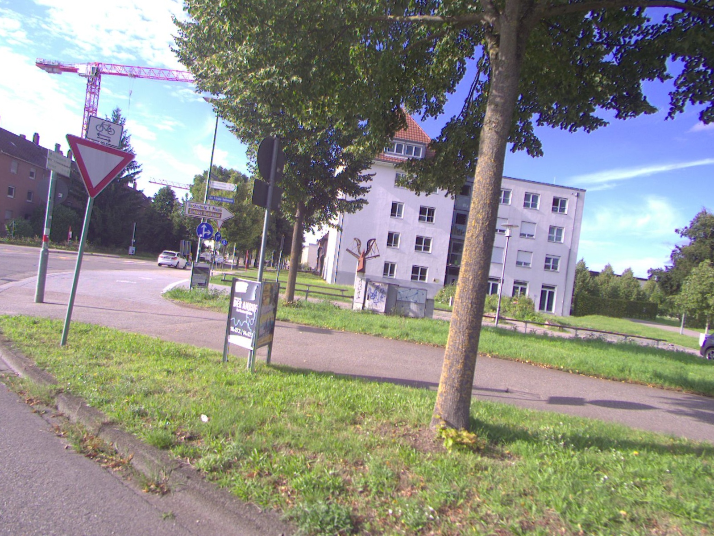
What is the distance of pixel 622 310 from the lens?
43481 mm

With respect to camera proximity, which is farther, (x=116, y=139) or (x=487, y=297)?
(x=116, y=139)

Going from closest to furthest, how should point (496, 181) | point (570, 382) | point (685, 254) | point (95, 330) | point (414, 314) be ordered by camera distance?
1. point (496, 181)
2. point (95, 330)
3. point (570, 382)
4. point (414, 314)
5. point (685, 254)

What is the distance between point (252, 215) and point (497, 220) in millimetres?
48478

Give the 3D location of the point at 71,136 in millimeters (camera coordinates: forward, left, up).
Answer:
(5829, 3767, 1661)

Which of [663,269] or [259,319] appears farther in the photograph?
[663,269]

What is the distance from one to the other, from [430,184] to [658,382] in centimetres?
621

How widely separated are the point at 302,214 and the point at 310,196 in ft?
2.21

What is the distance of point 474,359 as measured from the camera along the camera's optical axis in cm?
419

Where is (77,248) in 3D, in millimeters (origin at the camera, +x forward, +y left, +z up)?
(47087, 29892, 1984)

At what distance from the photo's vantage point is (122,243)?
2319 inches

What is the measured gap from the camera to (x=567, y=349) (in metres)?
13.0

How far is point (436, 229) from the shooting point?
1633 inches

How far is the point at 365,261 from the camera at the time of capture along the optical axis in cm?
3751

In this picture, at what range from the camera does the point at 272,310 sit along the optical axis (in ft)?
21.0

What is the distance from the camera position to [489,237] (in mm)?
4300

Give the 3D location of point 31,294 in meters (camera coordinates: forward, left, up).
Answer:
(11.23, 8.35, -0.66)

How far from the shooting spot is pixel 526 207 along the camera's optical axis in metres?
42.5

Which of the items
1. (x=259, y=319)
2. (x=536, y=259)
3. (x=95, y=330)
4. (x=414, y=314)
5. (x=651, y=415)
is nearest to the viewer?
(x=259, y=319)

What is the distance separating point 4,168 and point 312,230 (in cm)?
5030

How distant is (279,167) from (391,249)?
3513 cm

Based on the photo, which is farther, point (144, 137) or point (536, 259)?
point (536, 259)

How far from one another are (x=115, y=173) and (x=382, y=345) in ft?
19.9
